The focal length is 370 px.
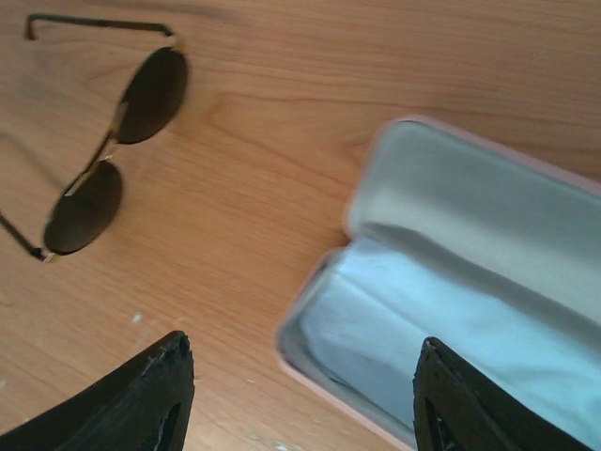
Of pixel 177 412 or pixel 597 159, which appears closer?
pixel 177 412

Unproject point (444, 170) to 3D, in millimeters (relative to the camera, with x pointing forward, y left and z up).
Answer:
(177, -70, 26)

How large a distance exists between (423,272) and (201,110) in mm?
166

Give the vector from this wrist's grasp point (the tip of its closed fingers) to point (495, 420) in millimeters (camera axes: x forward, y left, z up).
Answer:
(-36, -30, 0)

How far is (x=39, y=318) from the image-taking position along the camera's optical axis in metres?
0.251

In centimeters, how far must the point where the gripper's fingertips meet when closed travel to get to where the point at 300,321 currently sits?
7.9

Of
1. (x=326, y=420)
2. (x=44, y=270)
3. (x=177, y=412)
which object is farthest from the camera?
(x=44, y=270)

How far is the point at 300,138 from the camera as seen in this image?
0.703ft

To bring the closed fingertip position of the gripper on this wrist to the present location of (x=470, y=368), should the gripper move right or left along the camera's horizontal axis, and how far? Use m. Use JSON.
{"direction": "right", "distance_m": 0.033}

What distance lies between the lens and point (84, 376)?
236 mm

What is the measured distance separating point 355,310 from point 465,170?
8.6 centimetres

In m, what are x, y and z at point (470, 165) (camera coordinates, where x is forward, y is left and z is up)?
(0.176, -0.082, 0.028)

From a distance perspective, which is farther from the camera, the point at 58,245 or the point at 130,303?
the point at 130,303

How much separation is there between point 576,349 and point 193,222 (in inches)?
8.01

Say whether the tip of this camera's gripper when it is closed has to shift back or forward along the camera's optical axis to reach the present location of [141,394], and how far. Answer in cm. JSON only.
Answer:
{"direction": "back", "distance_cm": 2.5}

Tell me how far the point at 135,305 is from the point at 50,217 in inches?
2.90

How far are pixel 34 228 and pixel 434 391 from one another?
0.284 m

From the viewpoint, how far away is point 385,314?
6.94 inches

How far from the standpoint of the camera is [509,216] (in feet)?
0.596

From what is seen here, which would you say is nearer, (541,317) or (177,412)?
(177,412)

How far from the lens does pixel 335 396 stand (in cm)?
15.6

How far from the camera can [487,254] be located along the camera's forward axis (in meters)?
0.183

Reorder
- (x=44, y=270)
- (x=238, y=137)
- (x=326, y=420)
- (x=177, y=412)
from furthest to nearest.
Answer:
1. (x=44, y=270)
2. (x=238, y=137)
3. (x=326, y=420)
4. (x=177, y=412)

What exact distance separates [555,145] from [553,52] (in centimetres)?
4.8

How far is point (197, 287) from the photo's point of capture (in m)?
0.222

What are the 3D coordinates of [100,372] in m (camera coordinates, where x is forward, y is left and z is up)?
(0.234, 0.129, -0.096)

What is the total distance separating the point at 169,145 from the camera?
23.7 cm
